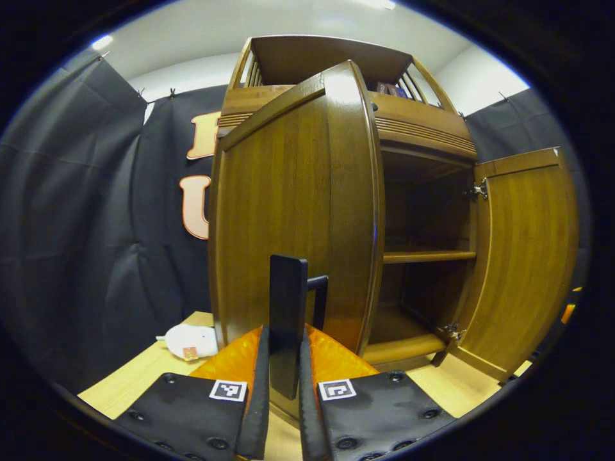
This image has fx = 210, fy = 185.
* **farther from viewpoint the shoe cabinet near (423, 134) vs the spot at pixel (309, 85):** the shoe cabinet near (423, 134)
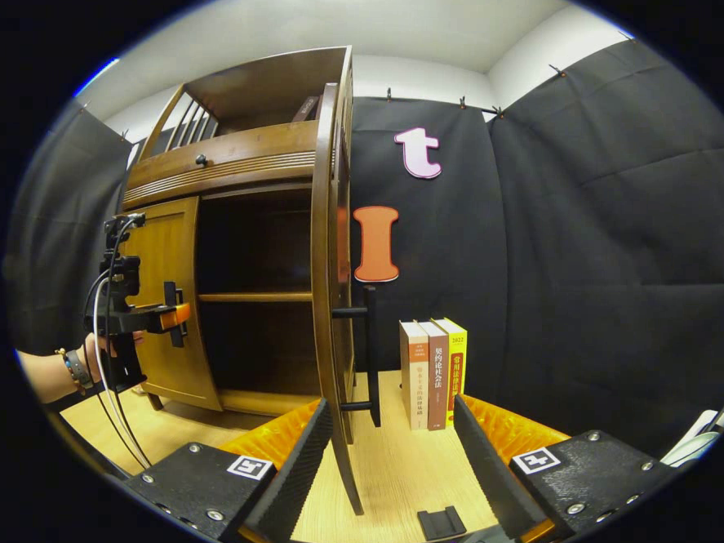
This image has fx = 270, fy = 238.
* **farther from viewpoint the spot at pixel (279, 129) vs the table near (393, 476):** the spot at pixel (279, 129)
